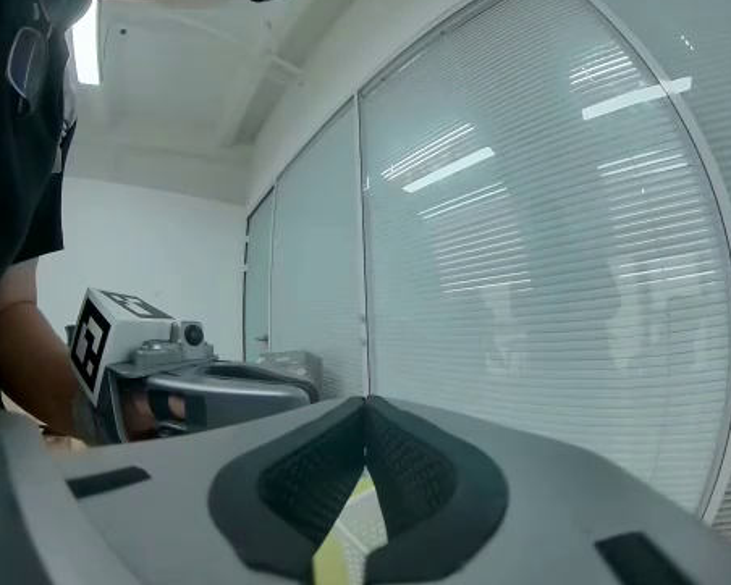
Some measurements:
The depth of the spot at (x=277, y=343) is 1.65 m.
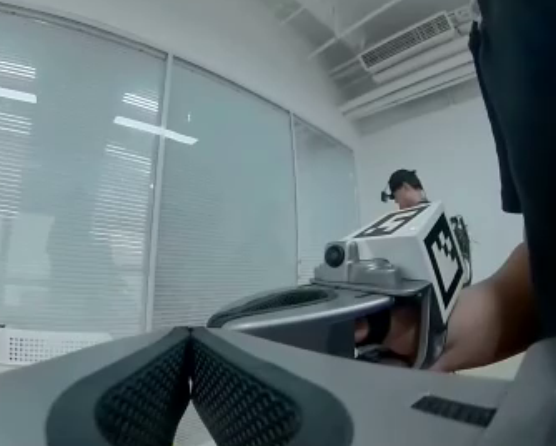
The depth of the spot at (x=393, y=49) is 2.12 m.
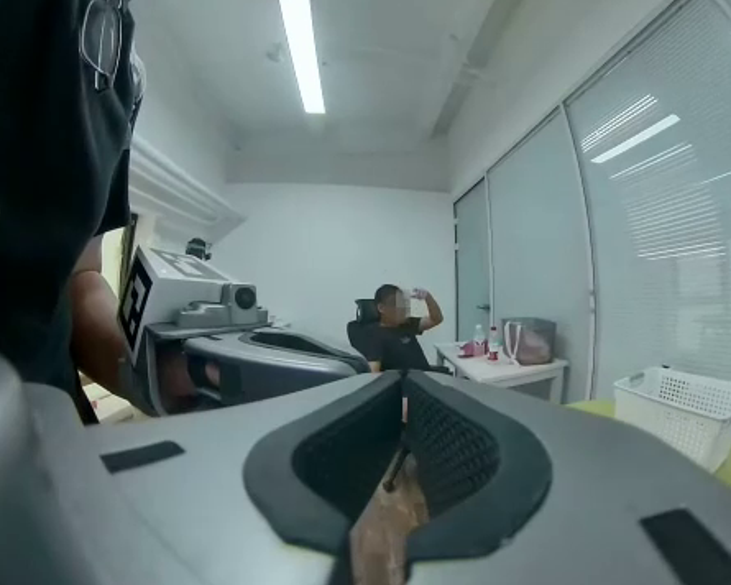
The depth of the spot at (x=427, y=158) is 3.08 m.
